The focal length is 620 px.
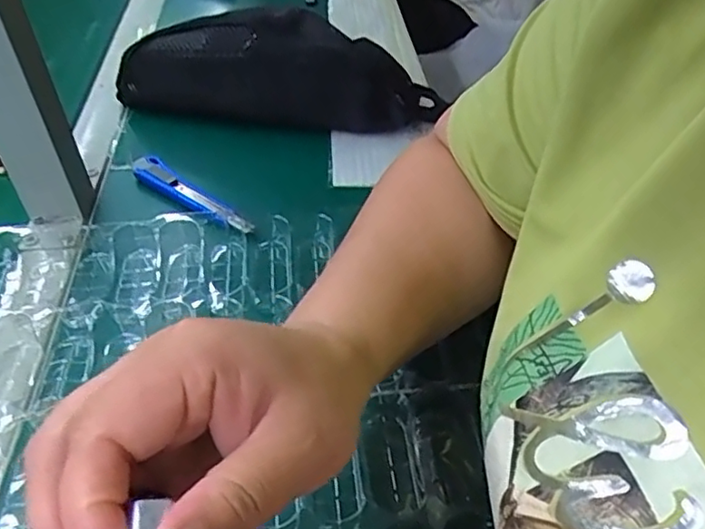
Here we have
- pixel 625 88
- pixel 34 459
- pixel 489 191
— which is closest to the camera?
pixel 34 459

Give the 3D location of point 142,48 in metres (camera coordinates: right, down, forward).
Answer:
(-0.184, -0.190, 0.557)

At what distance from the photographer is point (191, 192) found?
502 mm

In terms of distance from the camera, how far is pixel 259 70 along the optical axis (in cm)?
55.6

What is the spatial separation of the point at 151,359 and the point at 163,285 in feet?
0.786

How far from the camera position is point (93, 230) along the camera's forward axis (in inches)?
17.68

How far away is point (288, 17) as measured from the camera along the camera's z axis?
1.895ft

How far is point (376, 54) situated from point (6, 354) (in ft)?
1.288

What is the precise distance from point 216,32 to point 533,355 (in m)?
0.440

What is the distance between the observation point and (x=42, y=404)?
36.5 cm

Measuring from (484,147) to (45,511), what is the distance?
0.249m

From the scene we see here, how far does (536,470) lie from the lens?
0.750 ft

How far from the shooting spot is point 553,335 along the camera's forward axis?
23.5cm

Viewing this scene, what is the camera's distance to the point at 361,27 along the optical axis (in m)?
0.729

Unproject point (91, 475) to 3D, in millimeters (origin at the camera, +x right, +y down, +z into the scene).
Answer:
(-74, 60, 178)

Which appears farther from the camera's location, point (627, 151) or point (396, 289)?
point (396, 289)

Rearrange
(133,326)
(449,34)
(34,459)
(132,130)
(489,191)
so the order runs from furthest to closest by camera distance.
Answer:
1. (449,34)
2. (132,130)
3. (133,326)
4. (489,191)
5. (34,459)

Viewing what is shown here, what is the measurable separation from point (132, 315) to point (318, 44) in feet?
1.007

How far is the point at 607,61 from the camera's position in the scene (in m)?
0.228

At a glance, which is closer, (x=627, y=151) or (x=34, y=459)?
(x=34, y=459)

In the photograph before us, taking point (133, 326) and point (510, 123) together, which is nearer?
point (510, 123)

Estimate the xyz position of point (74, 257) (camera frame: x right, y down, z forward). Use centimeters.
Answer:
(-20.2, -0.5, 45.8)

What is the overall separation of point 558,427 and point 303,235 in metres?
0.265
